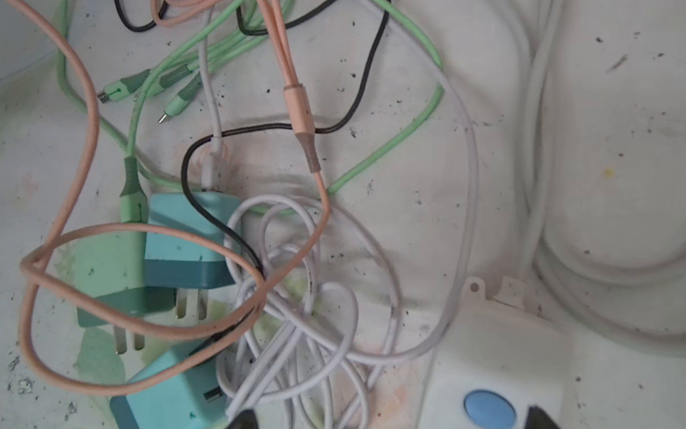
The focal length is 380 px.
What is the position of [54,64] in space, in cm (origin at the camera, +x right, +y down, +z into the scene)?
(-19.3, -9.6, 28.6)

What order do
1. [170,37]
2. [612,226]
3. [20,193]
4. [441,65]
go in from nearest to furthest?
[612,226] → [441,65] → [170,37] → [20,193]

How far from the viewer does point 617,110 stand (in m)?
0.16

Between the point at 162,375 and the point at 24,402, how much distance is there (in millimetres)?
132

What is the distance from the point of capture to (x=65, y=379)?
7.93 inches

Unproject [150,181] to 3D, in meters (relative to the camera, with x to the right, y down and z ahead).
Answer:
(-0.111, -0.019, 0.242)

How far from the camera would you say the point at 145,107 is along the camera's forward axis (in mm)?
256

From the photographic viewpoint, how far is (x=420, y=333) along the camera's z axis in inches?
7.19

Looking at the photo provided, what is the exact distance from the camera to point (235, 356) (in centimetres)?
21.5

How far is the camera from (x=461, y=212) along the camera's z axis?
18.3 cm

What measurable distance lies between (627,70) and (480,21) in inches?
2.94

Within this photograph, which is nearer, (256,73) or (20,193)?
(256,73)

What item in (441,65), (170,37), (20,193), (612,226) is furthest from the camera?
(20,193)

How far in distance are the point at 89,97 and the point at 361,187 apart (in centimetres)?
17.0

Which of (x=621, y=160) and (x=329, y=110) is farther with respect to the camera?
(x=329, y=110)

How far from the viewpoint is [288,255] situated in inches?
8.12

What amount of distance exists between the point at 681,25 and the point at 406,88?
0.13 metres

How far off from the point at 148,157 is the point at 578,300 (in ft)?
0.82

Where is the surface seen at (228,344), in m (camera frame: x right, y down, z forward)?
(-0.054, 0.059, 0.195)

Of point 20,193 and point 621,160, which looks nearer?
point 621,160

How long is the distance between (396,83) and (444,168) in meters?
0.05

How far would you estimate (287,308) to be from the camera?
0.18 metres

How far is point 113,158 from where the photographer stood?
259 millimetres
